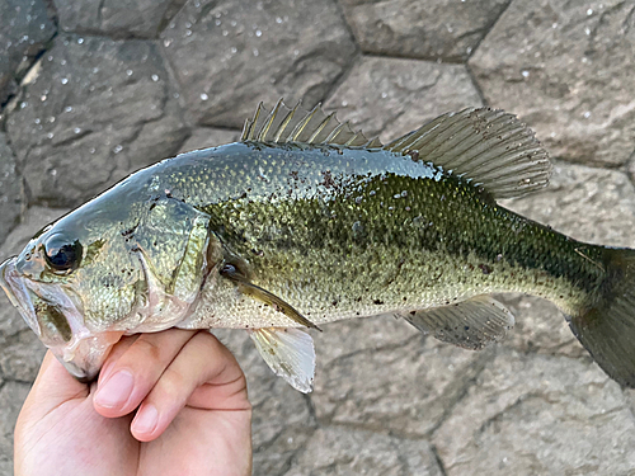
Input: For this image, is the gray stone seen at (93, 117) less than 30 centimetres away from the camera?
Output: Nope.
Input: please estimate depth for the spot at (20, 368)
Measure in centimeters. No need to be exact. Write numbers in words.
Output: Eighty-five centimetres.
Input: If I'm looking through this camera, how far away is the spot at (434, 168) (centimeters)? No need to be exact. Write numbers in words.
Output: Forty-nine centimetres.
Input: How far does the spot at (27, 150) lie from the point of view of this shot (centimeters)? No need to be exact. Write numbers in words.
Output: Eighty-eight centimetres.
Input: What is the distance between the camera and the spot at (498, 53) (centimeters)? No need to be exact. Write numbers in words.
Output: Eighty-three centimetres.
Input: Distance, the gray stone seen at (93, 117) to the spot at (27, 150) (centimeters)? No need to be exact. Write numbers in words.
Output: Ten centimetres.
